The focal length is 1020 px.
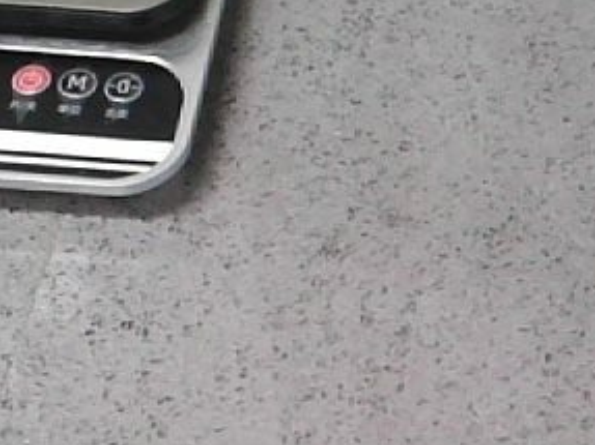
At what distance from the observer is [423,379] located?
0.924 ft

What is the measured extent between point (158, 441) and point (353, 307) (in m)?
0.07

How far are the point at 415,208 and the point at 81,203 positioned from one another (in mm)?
104

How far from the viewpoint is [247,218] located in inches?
12.52

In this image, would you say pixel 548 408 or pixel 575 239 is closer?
pixel 548 408

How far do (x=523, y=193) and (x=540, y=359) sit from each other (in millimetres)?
59

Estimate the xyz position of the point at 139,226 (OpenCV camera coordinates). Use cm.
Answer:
(-4.8, 0.1, 31.8)

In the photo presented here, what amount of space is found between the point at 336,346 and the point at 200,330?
1.57 inches

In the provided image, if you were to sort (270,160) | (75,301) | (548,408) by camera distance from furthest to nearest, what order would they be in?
(270,160)
(75,301)
(548,408)

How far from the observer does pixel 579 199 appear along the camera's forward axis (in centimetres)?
31.4

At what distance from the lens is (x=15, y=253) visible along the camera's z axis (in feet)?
1.03

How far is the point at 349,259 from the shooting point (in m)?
0.31

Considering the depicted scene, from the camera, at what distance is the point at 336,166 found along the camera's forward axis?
0.33 metres

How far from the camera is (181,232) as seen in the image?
316mm

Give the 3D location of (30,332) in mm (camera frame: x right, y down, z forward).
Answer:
(-77, 32, 299)

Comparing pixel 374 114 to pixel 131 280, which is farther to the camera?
pixel 374 114

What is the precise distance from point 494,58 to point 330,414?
0.475ft

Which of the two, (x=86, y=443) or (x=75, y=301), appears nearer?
(x=86, y=443)

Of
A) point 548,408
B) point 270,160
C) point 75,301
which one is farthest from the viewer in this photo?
point 270,160

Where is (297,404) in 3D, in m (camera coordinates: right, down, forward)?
(0.000, 0.050, 0.280)

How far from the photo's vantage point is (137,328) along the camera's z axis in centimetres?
29.7

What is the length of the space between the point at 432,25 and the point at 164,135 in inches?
4.34

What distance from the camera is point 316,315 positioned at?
0.30 m
